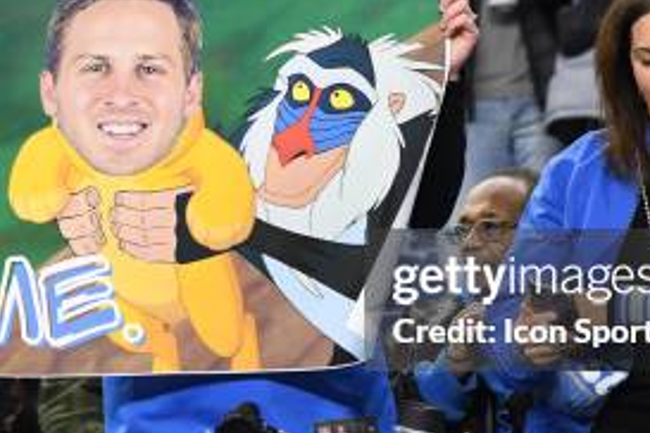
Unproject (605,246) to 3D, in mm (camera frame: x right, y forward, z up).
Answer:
(494, 9972, -52)

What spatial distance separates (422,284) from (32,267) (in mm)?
1025

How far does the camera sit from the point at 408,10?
34.3ft

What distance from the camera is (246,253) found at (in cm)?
1044

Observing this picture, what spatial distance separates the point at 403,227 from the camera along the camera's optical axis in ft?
34.2

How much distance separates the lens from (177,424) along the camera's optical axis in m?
10.4

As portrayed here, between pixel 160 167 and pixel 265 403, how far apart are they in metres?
0.52

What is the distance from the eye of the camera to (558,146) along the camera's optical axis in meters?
16.5

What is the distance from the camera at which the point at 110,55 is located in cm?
1063

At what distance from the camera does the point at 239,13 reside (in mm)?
10478

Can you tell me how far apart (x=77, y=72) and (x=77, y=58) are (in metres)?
0.03

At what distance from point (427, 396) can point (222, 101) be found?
140 cm

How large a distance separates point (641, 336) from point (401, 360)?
0.44 meters

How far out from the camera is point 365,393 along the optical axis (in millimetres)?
10432

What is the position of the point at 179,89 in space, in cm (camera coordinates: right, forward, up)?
(-27, 1058, 24)

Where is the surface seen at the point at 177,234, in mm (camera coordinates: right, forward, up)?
(-274, 10505, -33)

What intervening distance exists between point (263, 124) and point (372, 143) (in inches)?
8.2

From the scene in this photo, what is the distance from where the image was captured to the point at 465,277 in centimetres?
982
